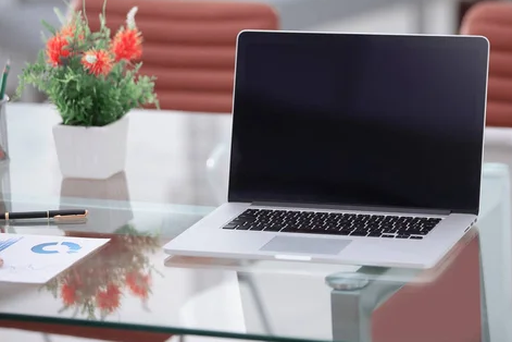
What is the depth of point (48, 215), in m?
2.740
